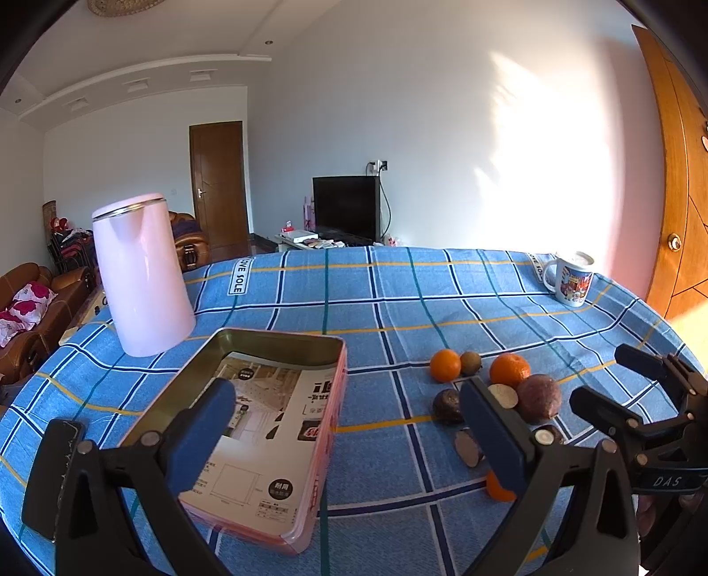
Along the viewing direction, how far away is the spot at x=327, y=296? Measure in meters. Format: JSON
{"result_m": 0.437}

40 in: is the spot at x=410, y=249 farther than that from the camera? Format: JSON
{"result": false}

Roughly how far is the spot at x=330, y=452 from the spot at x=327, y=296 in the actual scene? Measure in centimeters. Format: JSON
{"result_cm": 27.7}

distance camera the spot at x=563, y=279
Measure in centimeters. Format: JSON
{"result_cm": 40.7}

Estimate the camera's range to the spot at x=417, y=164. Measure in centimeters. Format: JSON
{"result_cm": 144.5}

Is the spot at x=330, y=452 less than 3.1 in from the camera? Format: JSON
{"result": false}

